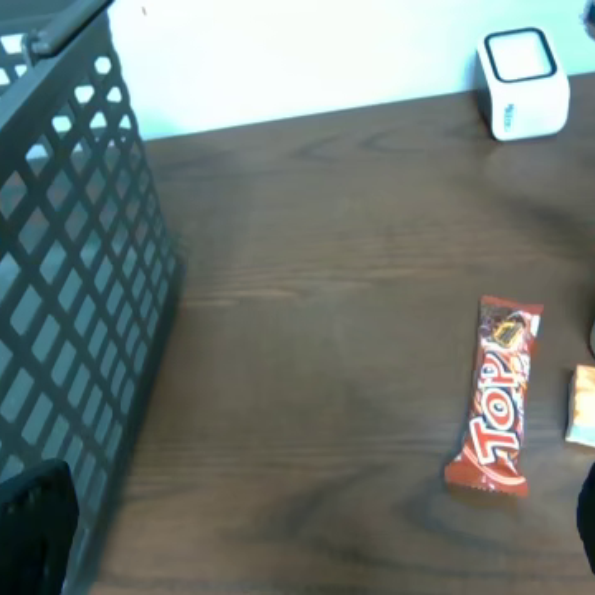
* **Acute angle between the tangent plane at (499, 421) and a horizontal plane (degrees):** 13
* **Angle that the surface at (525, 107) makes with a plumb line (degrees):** 3
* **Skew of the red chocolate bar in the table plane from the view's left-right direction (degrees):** 70
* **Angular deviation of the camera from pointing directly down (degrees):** 44
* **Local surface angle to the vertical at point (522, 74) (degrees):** 76
